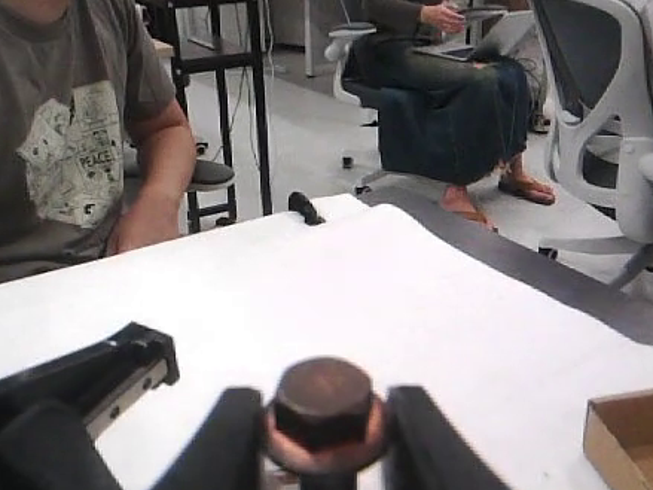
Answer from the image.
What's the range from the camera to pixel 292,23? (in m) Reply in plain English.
Depth: 4.67 m.

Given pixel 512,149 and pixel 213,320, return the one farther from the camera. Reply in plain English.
Pixel 512,149 sits farther back.

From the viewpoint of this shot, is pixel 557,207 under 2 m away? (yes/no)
no

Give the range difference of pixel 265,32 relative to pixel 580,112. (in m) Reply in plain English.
0.56 m farther.

